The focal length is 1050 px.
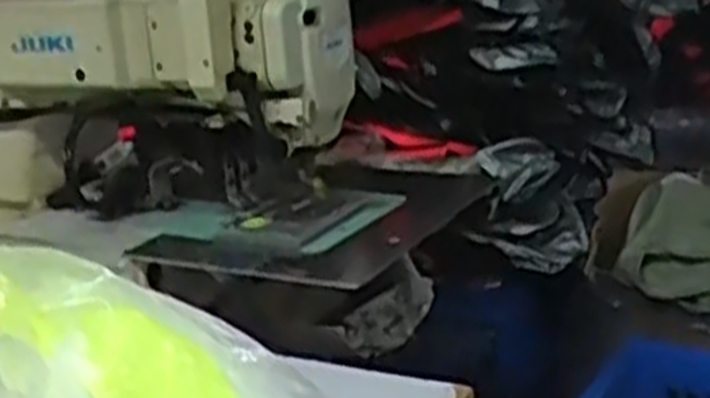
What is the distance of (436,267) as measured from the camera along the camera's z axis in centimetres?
173.9

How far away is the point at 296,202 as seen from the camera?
3.654ft

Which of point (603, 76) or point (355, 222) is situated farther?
point (603, 76)

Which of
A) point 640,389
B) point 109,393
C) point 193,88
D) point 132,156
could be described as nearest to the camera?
point 109,393

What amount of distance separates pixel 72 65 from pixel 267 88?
21.3cm

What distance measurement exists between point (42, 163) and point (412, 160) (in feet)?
2.140

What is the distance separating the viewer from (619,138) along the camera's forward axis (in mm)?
1733

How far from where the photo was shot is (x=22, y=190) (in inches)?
45.70

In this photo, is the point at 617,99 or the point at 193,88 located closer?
the point at 193,88

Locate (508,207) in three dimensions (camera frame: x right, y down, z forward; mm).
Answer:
(236, 14, 1620)

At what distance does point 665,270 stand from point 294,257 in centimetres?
75.4

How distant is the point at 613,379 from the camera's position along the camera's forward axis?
1535 mm

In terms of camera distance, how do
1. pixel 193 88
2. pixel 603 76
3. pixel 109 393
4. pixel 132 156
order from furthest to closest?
pixel 603 76, pixel 132 156, pixel 193 88, pixel 109 393

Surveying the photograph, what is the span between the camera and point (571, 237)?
1.652 metres

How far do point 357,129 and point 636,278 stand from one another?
480mm

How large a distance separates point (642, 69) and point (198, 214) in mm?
1023

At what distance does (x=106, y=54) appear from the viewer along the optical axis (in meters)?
1.020

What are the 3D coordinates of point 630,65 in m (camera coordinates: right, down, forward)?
(0.464, -0.225, 1.788)

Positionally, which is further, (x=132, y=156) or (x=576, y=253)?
(x=576, y=253)

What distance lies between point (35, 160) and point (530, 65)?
79.7cm

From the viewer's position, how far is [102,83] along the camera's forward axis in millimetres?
1036

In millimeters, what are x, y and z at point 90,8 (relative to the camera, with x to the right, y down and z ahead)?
(-257, -185, 1007)

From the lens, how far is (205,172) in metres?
1.093
